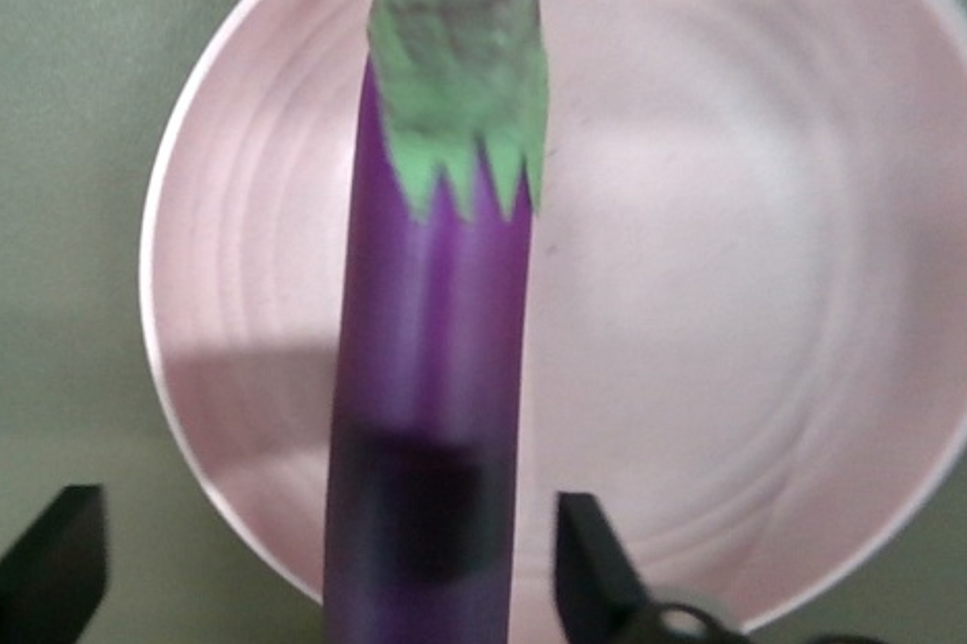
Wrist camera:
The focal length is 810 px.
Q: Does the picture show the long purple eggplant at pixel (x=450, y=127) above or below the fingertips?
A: Above.
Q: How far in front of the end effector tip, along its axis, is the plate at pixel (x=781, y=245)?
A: 3.7cm.
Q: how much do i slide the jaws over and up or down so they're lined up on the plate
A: Right 10.8cm, then up 5.8cm.
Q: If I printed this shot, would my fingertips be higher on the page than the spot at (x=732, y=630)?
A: Yes.
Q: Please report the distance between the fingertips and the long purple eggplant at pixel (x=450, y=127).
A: 8.8cm.
